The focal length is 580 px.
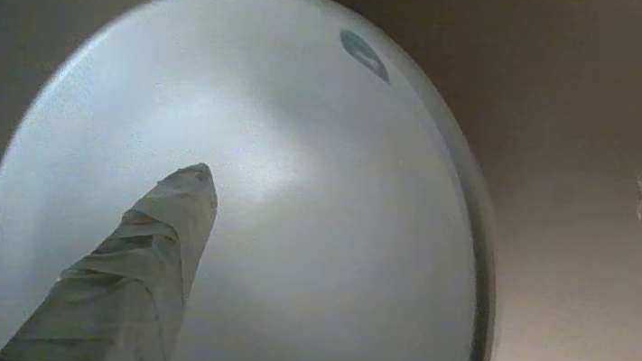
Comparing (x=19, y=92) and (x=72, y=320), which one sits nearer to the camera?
(x=72, y=320)

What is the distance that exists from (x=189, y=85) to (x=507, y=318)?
0.319 feet

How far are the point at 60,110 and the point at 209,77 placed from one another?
0.033 m

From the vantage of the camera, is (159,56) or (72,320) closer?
(72,320)

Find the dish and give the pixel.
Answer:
(229, 249)

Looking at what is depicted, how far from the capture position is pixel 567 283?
0.456ft

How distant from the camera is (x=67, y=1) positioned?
0.234 metres

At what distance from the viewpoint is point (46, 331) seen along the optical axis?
8.5cm

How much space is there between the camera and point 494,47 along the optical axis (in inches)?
6.18

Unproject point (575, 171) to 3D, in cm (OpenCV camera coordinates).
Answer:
(6.5, -0.2, 14.3)

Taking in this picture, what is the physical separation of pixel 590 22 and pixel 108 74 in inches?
4.65

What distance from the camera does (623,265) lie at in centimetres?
13.4

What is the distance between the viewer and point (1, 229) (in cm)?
14.0

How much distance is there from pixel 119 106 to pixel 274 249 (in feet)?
0.169

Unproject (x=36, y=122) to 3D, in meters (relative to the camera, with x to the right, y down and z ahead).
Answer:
(-0.063, -0.013, 0.138)

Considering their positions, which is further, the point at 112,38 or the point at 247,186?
the point at 247,186

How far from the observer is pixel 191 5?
130 millimetres

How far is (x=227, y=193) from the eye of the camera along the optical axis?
0.520 feet
